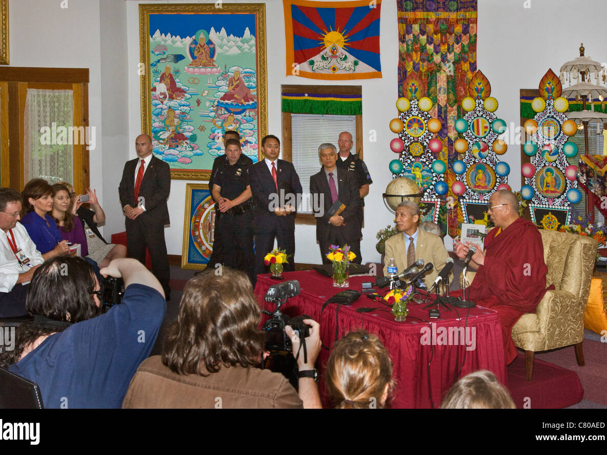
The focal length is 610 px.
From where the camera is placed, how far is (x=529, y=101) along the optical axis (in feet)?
25.3

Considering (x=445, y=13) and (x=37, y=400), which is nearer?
(x=37, y=400)

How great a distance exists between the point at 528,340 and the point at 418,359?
1.24m

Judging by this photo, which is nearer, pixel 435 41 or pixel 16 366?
pixel 16 366

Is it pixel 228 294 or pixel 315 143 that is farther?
pixel 315 143

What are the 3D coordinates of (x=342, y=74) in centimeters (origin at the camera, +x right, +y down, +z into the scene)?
(49, -195, 773)

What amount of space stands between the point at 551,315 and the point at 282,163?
3.18 metres

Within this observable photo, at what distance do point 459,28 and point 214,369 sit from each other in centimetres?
689

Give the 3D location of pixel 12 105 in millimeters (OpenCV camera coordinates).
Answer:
(-3587, -1507, 7415)

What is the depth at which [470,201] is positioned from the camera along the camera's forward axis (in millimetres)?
7694

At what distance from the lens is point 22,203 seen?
463 centimetres

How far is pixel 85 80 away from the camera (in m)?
7.26

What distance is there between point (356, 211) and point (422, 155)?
199cm

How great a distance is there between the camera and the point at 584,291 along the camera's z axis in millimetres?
4254

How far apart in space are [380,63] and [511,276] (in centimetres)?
447

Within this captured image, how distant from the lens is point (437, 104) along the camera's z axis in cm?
770

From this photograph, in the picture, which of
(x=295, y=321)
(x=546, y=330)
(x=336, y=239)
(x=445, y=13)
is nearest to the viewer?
(x=295, y=321)

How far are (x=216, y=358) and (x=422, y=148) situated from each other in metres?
6.36

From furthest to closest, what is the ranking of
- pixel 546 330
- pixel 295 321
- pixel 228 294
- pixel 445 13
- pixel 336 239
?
pixel 445 13 > pixel 336 239 > pixel 546 330 > pixel 295 321 > pixel 228 294

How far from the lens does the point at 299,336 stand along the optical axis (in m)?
2.24

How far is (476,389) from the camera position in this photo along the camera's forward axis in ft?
4.80

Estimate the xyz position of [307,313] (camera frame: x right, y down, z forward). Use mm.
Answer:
(25, 560, 3950)

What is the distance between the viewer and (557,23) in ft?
25.1
